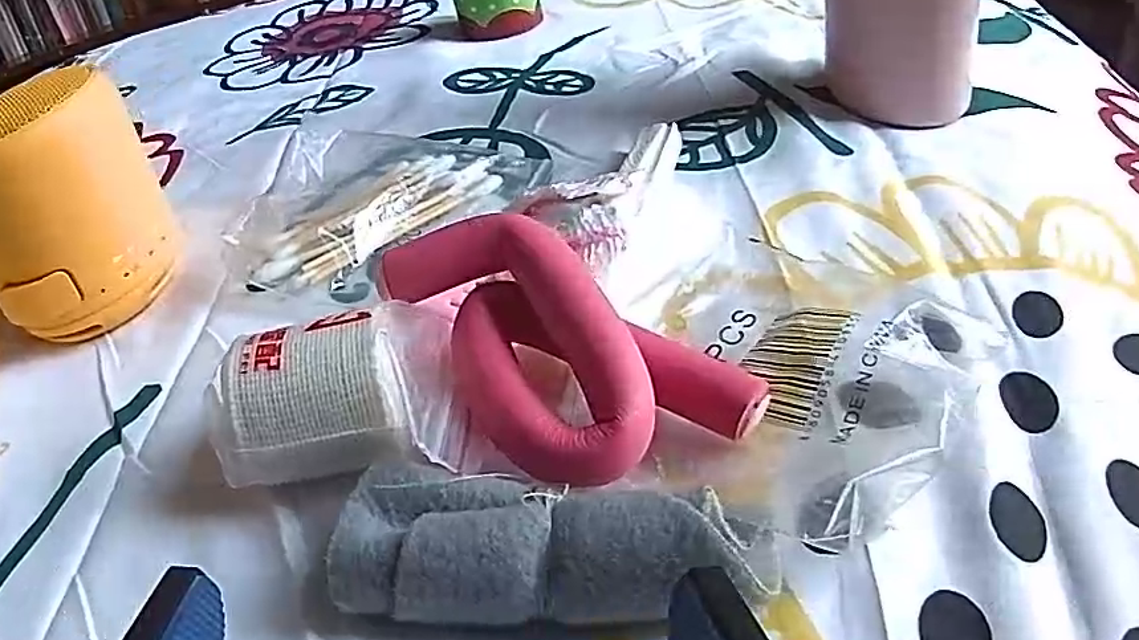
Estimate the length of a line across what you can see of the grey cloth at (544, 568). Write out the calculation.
True size ≈ 2.5 cm
Edges: (540, 619), (552, 492)
Apparent size = sqrt((552 - 540)^2 + (619 - 492)^2) = 128 px
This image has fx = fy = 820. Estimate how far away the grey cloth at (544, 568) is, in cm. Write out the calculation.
Distance = focal length * true size / apparent size = 820 * 2.5 / 128 = 16.0 cm
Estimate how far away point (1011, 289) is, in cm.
19.1
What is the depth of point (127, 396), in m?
0.240
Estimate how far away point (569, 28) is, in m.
0.390
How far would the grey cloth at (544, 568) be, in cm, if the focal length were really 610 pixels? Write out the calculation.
Distance = focal length * true size / apparent size = 610 * 2.5 / 128 = 11.9 cm
